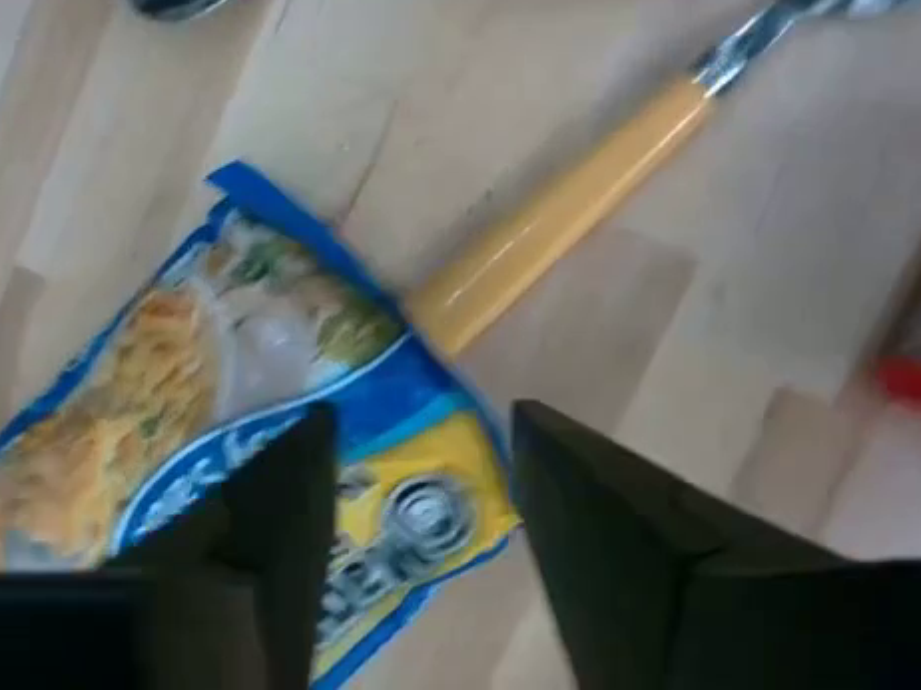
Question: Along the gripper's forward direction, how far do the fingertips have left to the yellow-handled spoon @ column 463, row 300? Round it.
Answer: 0.06 meters

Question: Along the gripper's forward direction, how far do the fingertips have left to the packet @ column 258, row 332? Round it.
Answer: 0.05 meters

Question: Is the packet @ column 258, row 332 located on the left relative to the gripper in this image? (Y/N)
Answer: Y

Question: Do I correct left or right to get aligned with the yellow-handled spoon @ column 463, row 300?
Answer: right

